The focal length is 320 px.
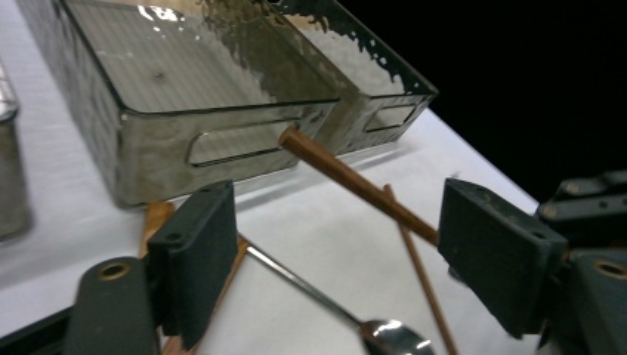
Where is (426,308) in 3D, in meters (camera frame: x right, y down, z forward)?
(0.088, 0.100, 0.243)

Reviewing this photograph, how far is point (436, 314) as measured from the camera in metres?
0.239

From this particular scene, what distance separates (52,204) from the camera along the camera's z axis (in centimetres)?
17.4

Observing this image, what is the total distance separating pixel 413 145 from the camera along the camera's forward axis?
419 millimetres

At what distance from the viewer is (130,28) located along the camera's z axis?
1.033 ft

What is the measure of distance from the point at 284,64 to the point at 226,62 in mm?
97

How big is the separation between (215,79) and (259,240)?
185 mm

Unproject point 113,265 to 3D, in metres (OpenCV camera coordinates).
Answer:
(-0.040, 0.018, 0.064)

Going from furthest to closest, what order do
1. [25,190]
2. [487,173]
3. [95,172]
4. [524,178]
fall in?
[524,178]
[487,173]
[95,172]
[25,190]

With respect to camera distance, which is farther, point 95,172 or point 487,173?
point 487,173

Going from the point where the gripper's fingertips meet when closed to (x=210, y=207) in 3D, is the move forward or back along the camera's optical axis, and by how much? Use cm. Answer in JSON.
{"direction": "back", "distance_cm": 3.2}

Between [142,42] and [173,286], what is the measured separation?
1.045ft

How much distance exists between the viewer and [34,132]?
198mm

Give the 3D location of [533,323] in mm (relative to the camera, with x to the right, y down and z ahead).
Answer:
(48, 31, 68)

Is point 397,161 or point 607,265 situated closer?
point 607,265

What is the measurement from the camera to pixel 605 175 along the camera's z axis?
0.500 feet

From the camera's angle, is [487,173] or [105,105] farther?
[487,173]

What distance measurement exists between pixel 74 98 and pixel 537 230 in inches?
9.57

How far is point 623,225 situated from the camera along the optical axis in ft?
0.458

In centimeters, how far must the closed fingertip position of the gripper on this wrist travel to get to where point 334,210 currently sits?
16.0

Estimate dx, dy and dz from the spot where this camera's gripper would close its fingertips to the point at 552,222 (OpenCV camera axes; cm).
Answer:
(10.0, 1.4, 3.3)

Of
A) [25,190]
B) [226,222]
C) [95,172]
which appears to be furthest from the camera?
[95,172]

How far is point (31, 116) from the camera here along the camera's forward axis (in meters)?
0.204

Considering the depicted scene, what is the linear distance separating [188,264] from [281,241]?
16.1 cm

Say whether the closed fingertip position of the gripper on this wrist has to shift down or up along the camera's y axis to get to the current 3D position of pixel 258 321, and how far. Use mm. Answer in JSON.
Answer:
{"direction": "down", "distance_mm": 75}

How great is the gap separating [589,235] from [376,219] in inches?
6.21

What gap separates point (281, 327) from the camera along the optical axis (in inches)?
7.25
